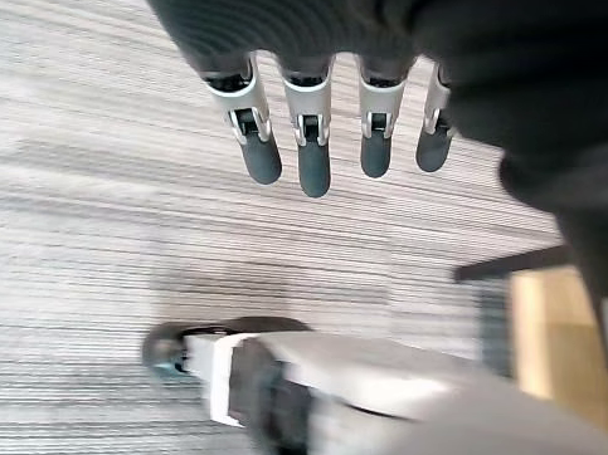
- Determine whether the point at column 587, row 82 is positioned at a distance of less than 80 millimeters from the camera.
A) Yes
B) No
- A) Yes
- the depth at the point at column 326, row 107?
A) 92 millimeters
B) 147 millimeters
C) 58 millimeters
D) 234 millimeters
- B) 147 millimeters
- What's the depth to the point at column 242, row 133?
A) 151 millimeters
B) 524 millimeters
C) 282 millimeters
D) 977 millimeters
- A) 151 millimeters
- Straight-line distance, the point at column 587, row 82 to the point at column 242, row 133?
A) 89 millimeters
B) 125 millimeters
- B) 125 millimeters
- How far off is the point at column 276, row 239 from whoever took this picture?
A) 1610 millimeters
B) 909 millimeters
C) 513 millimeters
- C) 513 millimeters
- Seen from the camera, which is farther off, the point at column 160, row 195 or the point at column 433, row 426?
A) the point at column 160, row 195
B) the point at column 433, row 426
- A) the point at column 160, row 195
